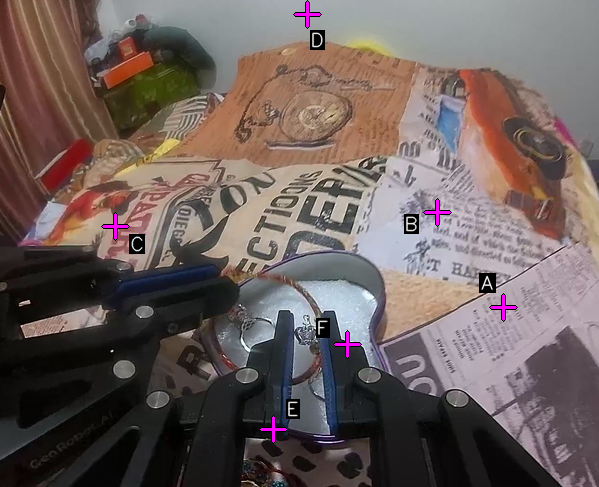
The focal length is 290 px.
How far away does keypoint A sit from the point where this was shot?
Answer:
It's 0.147m away.
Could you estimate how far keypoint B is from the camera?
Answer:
Keypoint B sits about 0.201m away.
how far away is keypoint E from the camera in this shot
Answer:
That's 0.064m.
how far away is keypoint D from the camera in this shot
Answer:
Close to 1.029m.
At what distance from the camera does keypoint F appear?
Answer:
Its depth is about 0.096m.
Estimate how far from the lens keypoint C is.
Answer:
Approximately 0.258m.
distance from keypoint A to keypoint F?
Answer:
About 0.127m, straight-line.
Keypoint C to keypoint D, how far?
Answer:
Estimated: 1.334m.
